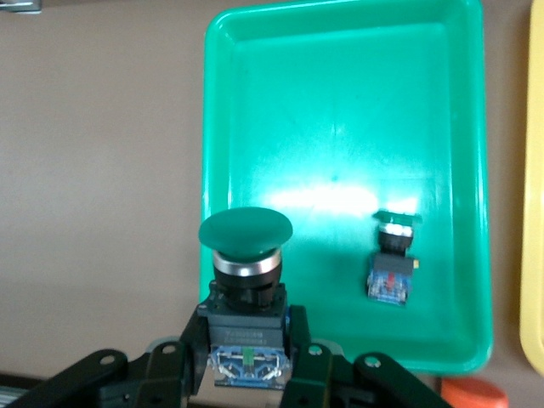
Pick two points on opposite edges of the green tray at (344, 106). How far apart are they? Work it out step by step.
True span ≈ 24.7 cm
Edges: (203, 193), (486, 184)
Apparent span = √((486 − 203)² + (193 − 184)²) = 283 px
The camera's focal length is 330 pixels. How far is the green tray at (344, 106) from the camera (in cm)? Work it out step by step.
Depth = focal length × true span / apparent span = 330 × 24.7 / 283 = 28.8 cm
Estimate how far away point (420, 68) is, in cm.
30.7
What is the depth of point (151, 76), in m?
0.356
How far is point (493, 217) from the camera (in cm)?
28.7
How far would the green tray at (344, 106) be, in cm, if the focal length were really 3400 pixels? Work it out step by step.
Depth = focal length × true span / apparent span = 3400 × 24.7 / 283 = 296.7 cm
